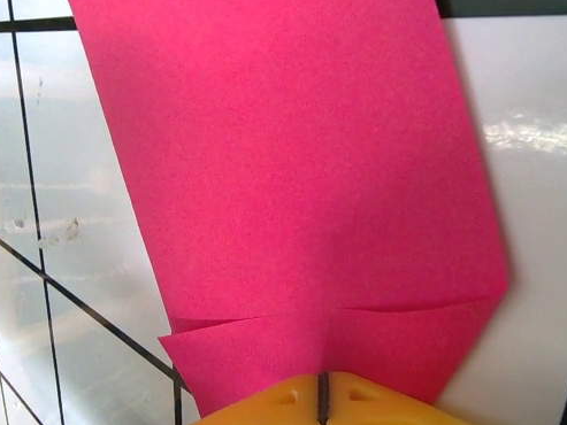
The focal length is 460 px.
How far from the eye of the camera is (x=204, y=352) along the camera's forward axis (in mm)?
118

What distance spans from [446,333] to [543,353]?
0.048 feet

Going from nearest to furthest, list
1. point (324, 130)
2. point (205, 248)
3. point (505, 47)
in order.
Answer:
point (505, 47) → point (324, 130) → point (205, 248)

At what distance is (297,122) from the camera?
8.6 centimetres

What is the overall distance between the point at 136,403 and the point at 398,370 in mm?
117

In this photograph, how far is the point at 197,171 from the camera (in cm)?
10.8

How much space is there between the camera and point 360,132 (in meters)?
0.077

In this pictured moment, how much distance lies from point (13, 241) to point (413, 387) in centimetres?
21.2

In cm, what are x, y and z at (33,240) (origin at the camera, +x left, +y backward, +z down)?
(10.8, -20.4, 1.2)

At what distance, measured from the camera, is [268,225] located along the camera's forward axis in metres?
0.096

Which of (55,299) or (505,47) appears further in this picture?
(55,299)

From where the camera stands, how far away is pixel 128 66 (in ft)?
0.392

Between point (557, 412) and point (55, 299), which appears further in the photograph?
point (55, 299)

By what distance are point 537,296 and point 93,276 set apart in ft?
0.487

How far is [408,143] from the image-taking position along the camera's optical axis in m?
0.071

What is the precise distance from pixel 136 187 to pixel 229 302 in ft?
0.143

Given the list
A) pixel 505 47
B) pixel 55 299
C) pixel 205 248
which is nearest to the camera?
pixel 505 47

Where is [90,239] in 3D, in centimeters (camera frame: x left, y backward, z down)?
(6.7, -16.3, 1.0)

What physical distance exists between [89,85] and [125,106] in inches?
1.12

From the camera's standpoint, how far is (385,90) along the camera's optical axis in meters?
0.072

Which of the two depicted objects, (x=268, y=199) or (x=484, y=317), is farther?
(x=268, y=199)

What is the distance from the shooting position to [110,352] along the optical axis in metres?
0.169

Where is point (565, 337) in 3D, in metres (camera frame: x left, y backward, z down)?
(-0.039, -0.060, 0.017)
